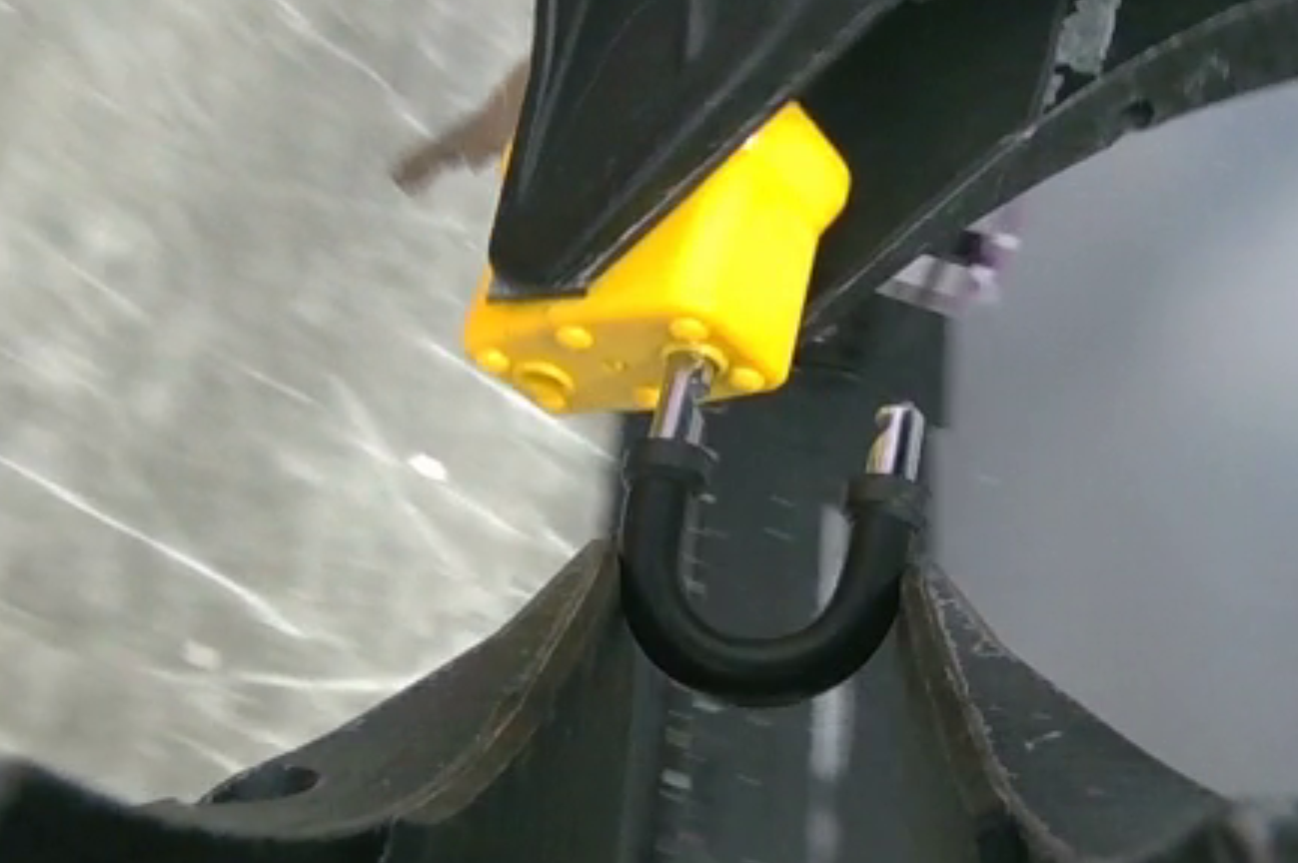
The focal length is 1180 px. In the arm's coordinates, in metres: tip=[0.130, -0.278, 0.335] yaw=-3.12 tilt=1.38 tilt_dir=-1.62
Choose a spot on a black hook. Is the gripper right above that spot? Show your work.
Black hook: at (786, 669)
Where the gripper would land: (773, 578)
Error right in the picture ≈ -0.003 m
Error up in the picture ≈ -0.016 m
Picture right, in the arm's axes = (cos(yaw), sin(yaw)) = (cos(-3.12), sin(-3.12)) = (-1.000, -0.022)
Picture up, in the arm's axes = (-sin(yaw), cos(yaw)) = (0.022, -1.000)
Move = error right × picture right + error up × picture up = -0.003 × (-1.000, -0.022) + (-0.016) × (0.022, -1.000) = (0.003, 0.016) m
Target = tip + move = (0.130, -0.278) + (0.003, 0.016) = (0.133, -0.262) m
Distance to move = √(0.003² + 0.016²) = 0.016 m
Lined up (within 0.02 m)? 0.016 < 0.02, so yes
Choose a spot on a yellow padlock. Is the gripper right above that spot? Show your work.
Yellow padlock: at (714, 283)
Where the gripper would land: (773, 578)
Error right in the picture ≈ -0.015 m
Error up in the picture ≈ 0.029 m
Picture right, in the arm's axes = (cos(yaw), sin(yaw)) = (cos(-3.12), sin(-3.12)) = (-1.000, -0.022)
Picture up, in the arm's axes = (-sin(yaw), cos(yaw)) = (0.022, -1.000)
Move = error right × picture right + error up × picture up = -0.015 × (-1.000, -0.022) + 0.029 × (0.022, -1.000) = (0.016, -0.029) m
Target = tip + move = (0.130, -0.278) + (0.016, -0.029) = (0.146, -0.307) m
Distance to move = √(0.016² + (-0.029)²) = 0.033 m
Lined up (within 0.02 m)? 0.033 ≥ 0.02, so no
